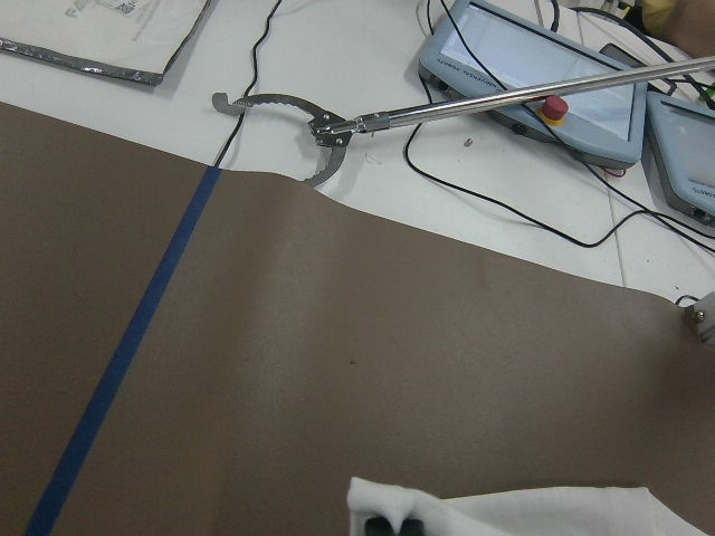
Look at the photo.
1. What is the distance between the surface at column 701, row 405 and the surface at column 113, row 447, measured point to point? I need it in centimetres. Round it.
That's roughly 36 cm.
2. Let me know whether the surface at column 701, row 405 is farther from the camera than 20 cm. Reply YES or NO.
YES
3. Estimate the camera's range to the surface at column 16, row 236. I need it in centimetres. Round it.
Around 29 cm.
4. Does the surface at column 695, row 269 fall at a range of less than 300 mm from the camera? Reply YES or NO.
NO
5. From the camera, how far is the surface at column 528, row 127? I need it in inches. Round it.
Estimated at 25 in.
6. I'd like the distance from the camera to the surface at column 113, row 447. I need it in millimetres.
Its depth is about 247 mm.
